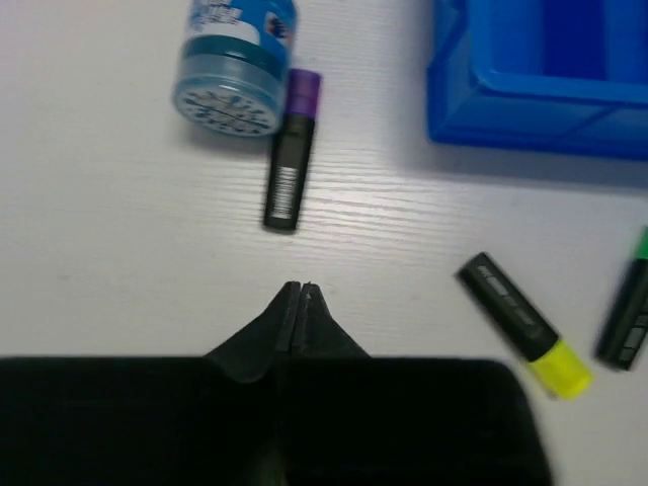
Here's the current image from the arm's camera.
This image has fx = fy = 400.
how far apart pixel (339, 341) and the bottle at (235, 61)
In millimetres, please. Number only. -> 171
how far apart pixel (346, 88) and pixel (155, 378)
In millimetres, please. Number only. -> 271
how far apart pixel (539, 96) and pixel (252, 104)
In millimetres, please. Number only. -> 147
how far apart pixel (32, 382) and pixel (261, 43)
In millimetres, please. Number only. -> 214
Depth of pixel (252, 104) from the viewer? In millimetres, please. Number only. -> 215
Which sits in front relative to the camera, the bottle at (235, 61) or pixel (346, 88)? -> bottle at (235, 61)
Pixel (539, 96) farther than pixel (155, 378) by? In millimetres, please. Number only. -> 163
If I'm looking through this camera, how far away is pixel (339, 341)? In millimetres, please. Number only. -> 89
